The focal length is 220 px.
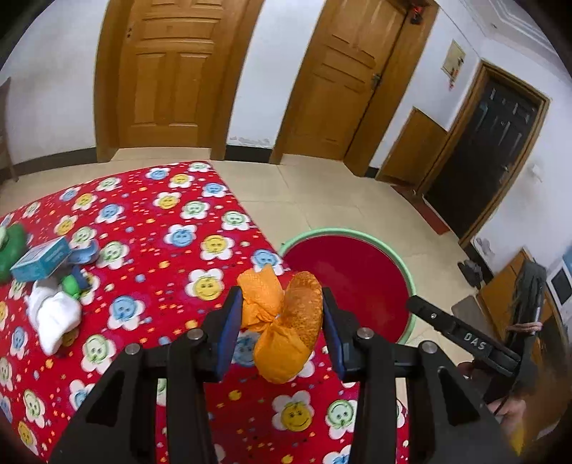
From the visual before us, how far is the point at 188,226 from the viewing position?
9.88 inches

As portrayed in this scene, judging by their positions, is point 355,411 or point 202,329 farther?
point 355,411

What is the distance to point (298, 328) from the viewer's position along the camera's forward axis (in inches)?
3.74

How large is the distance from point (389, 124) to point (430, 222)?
106.1 centimetres

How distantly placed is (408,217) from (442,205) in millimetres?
831

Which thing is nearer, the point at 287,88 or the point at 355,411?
the point at 355,411

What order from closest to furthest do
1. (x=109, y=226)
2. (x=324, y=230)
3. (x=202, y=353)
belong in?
1. (x=202, y=353)
2. (x=109, y=226)
3. (x=324, y=230)

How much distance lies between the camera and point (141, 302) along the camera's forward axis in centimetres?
16.8

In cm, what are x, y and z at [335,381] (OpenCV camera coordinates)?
(4.7, 13.2, 16.5)

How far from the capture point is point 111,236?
0.20 metres

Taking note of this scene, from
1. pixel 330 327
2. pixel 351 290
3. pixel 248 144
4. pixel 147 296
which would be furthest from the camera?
pixel 248 144

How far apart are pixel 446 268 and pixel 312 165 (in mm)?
1443

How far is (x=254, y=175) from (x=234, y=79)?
67.8cm

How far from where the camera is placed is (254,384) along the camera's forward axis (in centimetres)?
14.9

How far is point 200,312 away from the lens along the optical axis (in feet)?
0.60

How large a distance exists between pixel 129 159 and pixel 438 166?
3.01 m

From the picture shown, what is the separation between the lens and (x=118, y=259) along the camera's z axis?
18.7 centimetres

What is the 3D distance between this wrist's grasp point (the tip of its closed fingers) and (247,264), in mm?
110

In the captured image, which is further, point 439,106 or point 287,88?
point 439,106

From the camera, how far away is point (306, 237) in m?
0.37

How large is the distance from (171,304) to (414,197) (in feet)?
8.59

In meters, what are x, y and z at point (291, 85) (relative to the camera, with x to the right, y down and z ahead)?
(0.053, -0.999, 1.212)

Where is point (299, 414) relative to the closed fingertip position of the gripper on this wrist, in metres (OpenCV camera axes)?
(0.014, 0.113, 0.007)

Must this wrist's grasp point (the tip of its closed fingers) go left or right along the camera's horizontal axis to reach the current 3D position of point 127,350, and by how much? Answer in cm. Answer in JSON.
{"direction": "left", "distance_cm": 5.7}

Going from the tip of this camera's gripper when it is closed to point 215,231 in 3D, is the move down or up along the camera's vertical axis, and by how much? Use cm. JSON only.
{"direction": "up", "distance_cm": 4.0}

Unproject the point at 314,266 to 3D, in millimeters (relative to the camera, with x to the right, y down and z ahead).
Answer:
(61, 60, 424)

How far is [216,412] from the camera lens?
12.3cm
